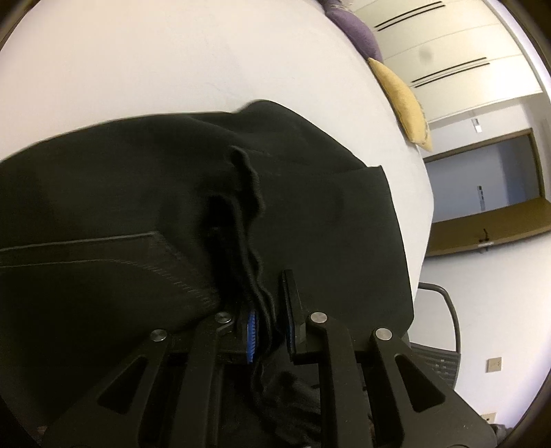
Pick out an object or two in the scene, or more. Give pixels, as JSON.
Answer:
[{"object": "white bed", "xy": [172, 58]}]

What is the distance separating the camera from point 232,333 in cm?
7.7

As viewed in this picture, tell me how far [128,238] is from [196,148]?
0.066 m

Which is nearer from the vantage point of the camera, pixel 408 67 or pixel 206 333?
pixel 206 333

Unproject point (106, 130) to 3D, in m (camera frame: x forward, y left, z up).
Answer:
(0.090, 0.098, 0.056)

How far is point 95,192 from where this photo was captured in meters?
0.084

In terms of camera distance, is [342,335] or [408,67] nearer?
[342,335]

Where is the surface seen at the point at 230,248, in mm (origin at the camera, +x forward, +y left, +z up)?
(108, 21, -13)

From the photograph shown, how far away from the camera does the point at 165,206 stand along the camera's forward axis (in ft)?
0.343

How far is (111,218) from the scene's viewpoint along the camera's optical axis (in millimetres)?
88

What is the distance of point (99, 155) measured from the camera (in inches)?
3.43

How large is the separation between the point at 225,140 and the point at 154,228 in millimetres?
69

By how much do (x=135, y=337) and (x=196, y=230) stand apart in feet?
0.224

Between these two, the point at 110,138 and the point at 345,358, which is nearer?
the point at 345,358

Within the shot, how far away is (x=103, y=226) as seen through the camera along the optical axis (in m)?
0.084

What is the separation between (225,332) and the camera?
0.077 meters

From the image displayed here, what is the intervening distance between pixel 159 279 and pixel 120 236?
0.030 m

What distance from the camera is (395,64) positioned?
1.461 meters
